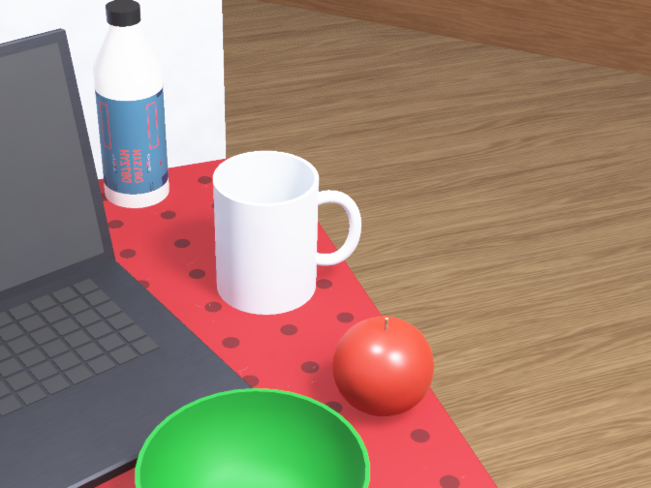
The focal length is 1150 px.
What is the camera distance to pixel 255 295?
3.096 feet

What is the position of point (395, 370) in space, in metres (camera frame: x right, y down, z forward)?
(0.050, 0.090, 0.814)

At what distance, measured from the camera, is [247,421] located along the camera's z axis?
31.47 inches

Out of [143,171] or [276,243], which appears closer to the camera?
[276,243]

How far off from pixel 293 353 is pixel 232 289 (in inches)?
3.19

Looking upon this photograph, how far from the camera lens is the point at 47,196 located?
941mm

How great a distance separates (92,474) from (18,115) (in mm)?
298

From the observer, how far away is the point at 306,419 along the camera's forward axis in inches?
31.16

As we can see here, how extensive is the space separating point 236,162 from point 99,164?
1.433 ft

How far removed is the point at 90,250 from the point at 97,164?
38.8 cm

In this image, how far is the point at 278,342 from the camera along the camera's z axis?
3.034ft

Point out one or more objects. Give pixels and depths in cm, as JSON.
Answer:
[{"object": "mug", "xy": [271, 234], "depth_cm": 90.9}, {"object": "bottle", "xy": [130, 111], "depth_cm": 102.5}]

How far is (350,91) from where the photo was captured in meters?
2.858

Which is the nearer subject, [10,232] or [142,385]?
[142,385]

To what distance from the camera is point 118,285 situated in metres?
0.962

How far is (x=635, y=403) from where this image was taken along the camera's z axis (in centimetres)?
193.6

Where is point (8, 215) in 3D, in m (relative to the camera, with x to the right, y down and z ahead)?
(-0.253, -0.023, 0.925)
